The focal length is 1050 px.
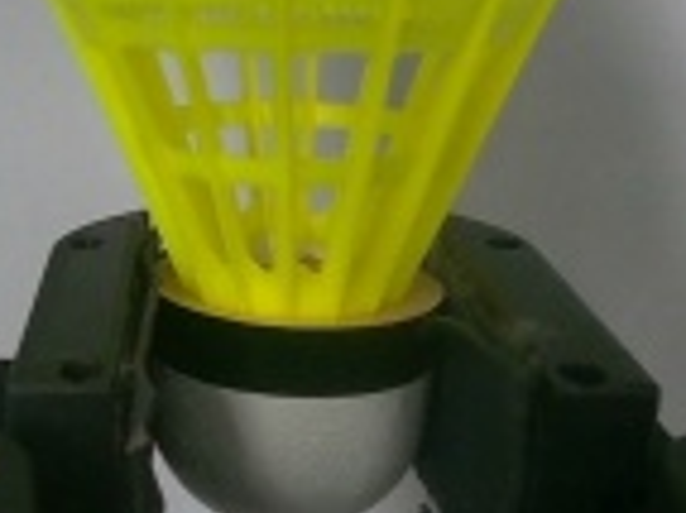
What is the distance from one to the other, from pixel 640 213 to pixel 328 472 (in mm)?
142

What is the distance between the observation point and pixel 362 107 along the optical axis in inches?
2.64

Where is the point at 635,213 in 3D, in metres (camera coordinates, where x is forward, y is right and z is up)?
(0.208, 0.054, 0.008)

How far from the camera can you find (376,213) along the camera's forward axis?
7.5cm

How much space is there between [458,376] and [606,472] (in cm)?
1.5

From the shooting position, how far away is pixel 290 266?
2.93 inches

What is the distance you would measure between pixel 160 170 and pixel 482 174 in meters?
0.143

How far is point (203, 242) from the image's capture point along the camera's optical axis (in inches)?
2.99

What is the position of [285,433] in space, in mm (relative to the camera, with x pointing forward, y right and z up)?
(79, -5, -13)

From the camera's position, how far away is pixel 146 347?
0.079 m

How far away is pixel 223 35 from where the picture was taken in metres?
0.064

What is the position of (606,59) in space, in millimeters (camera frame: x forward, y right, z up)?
(216, 51, 39)

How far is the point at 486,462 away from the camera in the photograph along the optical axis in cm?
8.0

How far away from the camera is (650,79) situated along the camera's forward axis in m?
0.215

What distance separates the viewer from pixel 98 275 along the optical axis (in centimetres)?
8.5

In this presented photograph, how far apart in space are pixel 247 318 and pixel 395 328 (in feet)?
0.037
